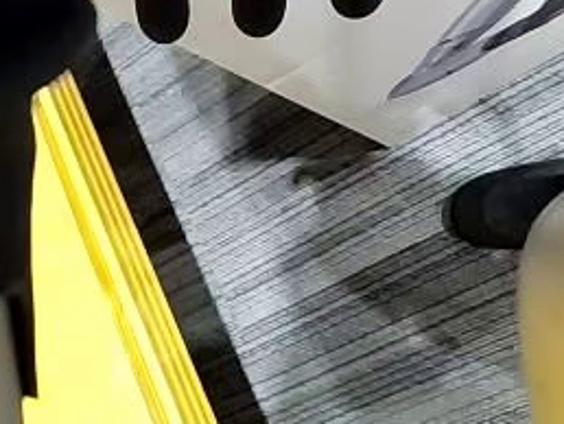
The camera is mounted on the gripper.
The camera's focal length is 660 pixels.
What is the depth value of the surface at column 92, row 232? Somewhere near 443 millimetres.
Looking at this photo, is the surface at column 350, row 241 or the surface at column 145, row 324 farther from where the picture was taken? The surface at column 350, row 241 is the more distant one.
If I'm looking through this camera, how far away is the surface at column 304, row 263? Its depth is about 594 millimetres.
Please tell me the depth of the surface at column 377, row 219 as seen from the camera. 568 millimetres or so.
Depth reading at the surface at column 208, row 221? Roughly 626 millimetres from the viewpoint.
